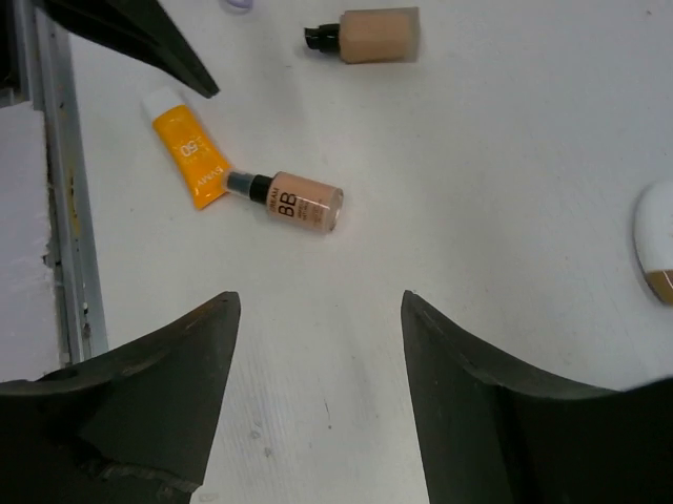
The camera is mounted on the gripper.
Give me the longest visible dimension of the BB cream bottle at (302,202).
About 3.8 in.
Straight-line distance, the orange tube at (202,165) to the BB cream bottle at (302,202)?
About 4.0 in.
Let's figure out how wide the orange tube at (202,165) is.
About 1.3 in.
